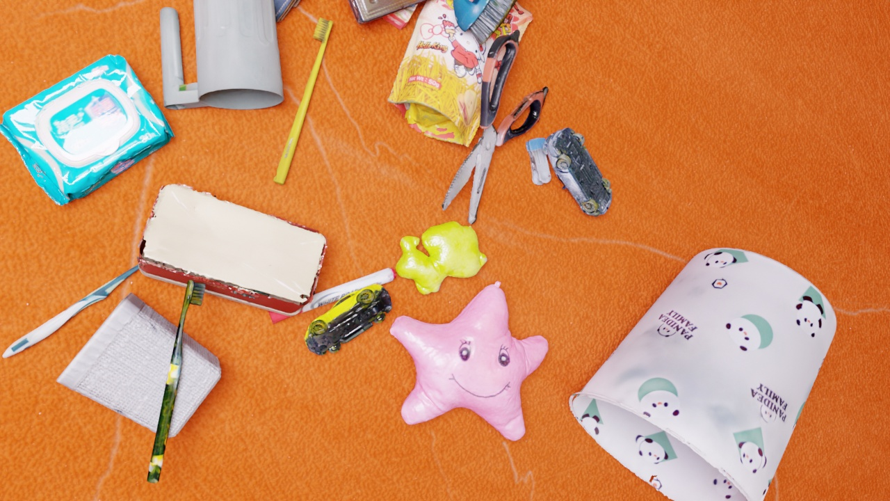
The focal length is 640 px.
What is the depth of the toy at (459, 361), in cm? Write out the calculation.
Edges: (499, 281), (499, 432)
Real span parallel to the image plane ≈ 17.1 cm
Span in the image = 432 - 281 = 151 px
Depth = focal length * real span / span in the image = 640 * 17.1 / 151 = 72.5 cm
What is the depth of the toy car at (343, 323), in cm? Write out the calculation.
Edges: (307, 346), (388, 292)
Real span parallel to the image plane ≈ 10.7 cm
Span in the image = sqrt((388 - 307)^2 + (346 - 292)^2) = 97 px
Depth = focal length * real span / span in the image = 640 * 10.7 / 97 = 70.6 cm
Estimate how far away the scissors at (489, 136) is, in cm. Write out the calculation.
Edges: (519, 39), (468, 210)
Real span parallel to the image plane ≈ 20.5 cm
Span in the image = sqrt((519 - 468)^2 + (210 - 39)^2) = 178 px
Depth = focal length * real span / span in the image = 640 * 20.5 / 178 = 73.7 cm
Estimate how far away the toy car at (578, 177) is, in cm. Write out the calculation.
Edges: (556, 131), (604, 214)
Real span parallel to the image plane ≈ 11.8 cm
Span in the image = sqrt((604 - 556)^2 + (214 - 131)^2) = 96 px
Depth = focal length * real span / span in the image = 640 * 11.8 / 96 = 78.7 cm
